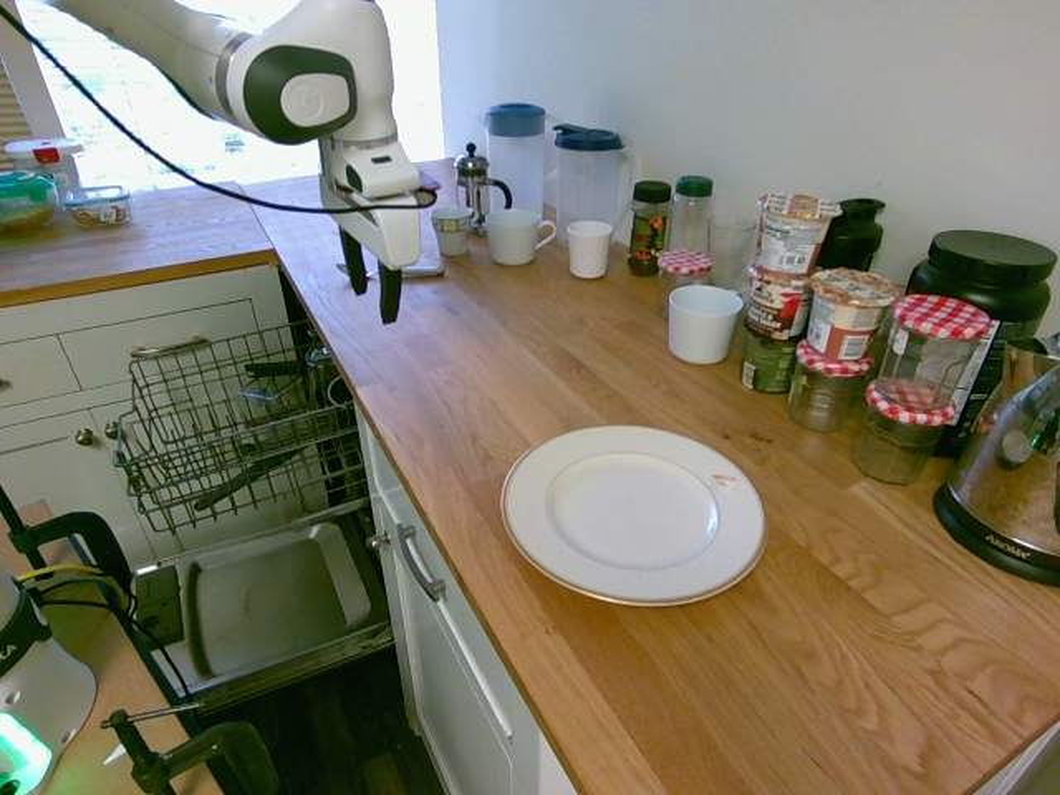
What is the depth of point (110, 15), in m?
0.530
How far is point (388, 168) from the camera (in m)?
0.651
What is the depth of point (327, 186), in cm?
76.7
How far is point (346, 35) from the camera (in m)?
0.588
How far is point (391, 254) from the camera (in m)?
0.673
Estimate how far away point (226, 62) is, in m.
0.556
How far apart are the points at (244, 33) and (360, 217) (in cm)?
20.3
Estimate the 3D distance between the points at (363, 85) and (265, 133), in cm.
11.0
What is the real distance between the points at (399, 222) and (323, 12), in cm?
19.5
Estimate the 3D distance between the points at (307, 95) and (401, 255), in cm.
17.5
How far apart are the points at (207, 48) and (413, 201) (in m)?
0.222
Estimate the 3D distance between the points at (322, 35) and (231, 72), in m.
0.088
